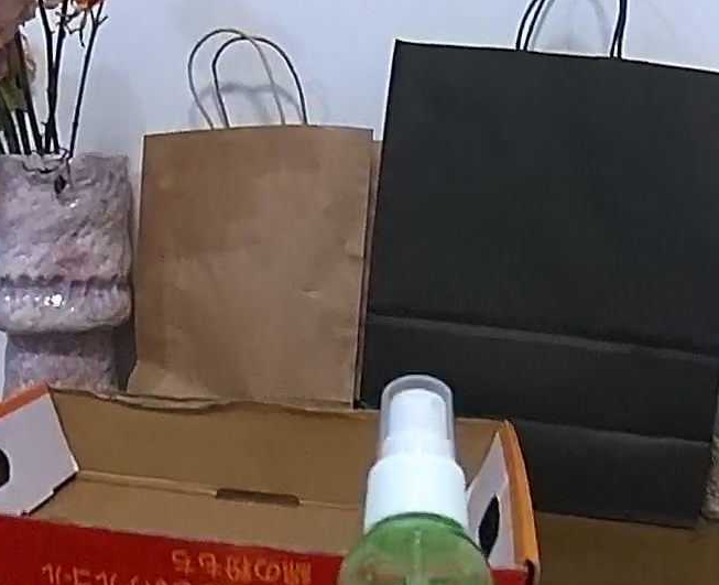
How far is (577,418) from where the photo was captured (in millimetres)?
539

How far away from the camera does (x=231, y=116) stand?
69.8 cm

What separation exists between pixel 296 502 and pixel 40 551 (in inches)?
9.32

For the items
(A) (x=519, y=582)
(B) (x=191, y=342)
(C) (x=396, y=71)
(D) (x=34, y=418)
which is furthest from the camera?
(B) (x=191, y=342)

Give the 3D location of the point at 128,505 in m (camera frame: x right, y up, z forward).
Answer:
(-0.154, -0.135, 0.511)

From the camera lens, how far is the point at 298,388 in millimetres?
622

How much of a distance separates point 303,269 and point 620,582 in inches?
12.89

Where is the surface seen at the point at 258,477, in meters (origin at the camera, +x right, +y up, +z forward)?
(-0.068, -0.122, 0.535)

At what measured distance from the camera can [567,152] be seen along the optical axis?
0.536 m

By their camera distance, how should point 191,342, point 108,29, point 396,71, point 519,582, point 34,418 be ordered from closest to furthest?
point 519,582
point 34,418
point 396,71
point 191,342
point 108,29

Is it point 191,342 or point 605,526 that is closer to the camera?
point 605,526

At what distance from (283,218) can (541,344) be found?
0.722 feet

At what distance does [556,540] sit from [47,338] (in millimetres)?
422

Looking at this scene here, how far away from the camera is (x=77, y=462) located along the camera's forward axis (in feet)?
1.804

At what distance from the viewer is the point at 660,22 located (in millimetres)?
613

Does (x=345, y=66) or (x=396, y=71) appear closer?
(x=396, y=71)

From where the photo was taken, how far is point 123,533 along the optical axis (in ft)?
1.018

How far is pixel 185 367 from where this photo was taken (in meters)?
0.657

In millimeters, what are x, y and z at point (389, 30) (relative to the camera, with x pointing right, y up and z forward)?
(22, 221, 661)

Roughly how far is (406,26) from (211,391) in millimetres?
337

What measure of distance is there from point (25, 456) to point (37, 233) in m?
0.196

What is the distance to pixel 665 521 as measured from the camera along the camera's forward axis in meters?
0.526

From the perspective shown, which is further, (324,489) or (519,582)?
(324,489)
